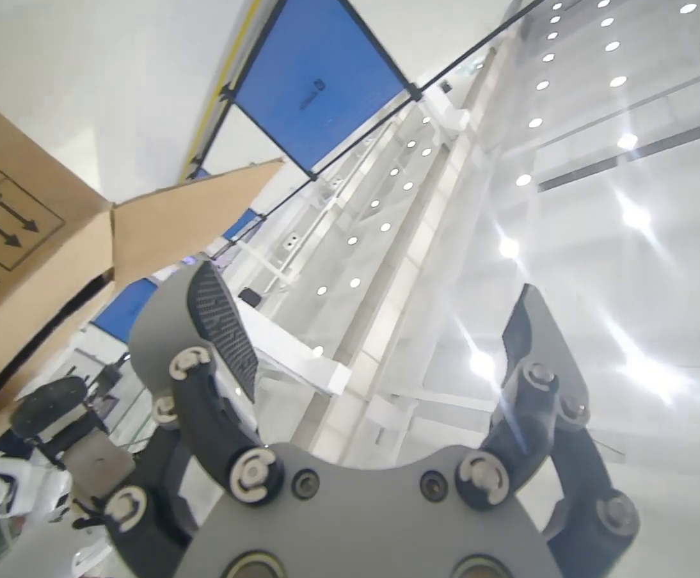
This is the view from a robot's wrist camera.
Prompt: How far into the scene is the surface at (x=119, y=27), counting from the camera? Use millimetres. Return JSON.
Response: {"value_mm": 1166}

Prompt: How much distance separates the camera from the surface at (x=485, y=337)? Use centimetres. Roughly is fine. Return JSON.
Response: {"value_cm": 432}

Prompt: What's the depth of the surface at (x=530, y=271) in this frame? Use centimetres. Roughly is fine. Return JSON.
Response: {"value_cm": 423}

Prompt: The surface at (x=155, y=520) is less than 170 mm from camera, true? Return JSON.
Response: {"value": true}

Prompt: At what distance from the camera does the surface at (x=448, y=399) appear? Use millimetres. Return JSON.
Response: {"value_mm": 4341}

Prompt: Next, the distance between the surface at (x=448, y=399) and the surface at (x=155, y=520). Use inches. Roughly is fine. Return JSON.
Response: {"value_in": 187}

